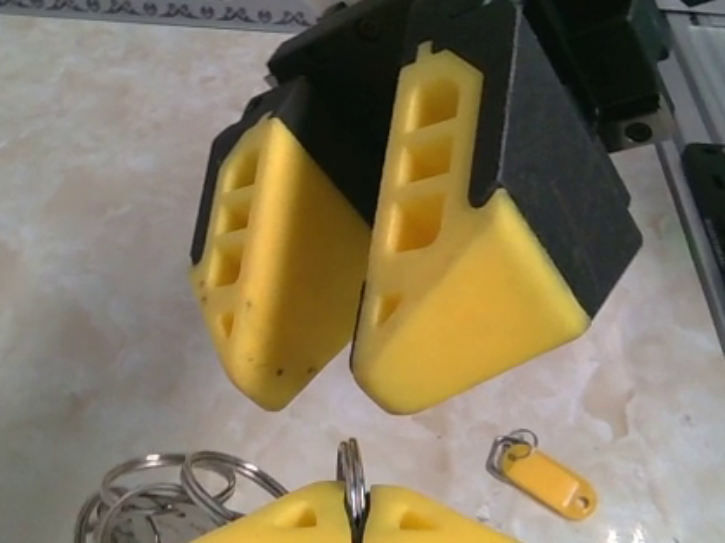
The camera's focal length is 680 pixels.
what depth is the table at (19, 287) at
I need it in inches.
around 16.0 inches

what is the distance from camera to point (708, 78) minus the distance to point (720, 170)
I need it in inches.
around 3.8 inches

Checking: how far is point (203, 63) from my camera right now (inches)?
around 22.5 inches

